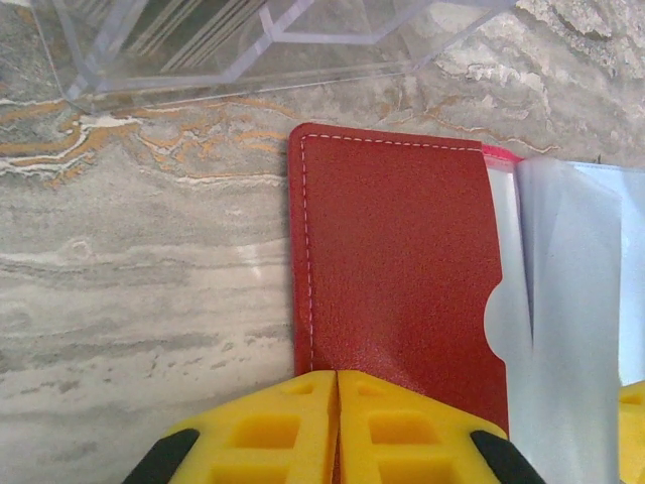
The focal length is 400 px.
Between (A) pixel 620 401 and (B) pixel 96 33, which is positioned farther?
(A) pixel 620 401

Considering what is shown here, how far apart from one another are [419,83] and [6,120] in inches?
4.15

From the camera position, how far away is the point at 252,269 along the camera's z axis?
9.2 cm

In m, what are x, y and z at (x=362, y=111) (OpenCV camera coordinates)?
(0.010, -0.037, 0.112)

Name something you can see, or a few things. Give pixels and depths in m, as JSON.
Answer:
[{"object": "red card holder", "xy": [393, 253], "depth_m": 0.103}]

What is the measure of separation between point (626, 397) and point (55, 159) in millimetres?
160

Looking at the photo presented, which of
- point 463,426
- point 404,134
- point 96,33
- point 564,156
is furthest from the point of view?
point 564,156

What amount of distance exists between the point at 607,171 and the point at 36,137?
0.19m

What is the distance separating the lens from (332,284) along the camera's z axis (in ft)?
0.32

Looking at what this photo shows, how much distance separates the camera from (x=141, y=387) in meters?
0.08

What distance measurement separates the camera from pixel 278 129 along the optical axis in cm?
10.0

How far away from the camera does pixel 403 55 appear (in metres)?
0.12

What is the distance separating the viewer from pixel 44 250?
7.5cm

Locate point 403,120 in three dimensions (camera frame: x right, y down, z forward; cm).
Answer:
(2.3, -3.6, 11.8)

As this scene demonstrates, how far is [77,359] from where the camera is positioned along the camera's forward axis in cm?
7.5

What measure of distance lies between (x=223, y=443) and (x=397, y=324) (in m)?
0.05

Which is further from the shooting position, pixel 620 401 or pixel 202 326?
pixel 620 401

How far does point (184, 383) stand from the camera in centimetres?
8.3
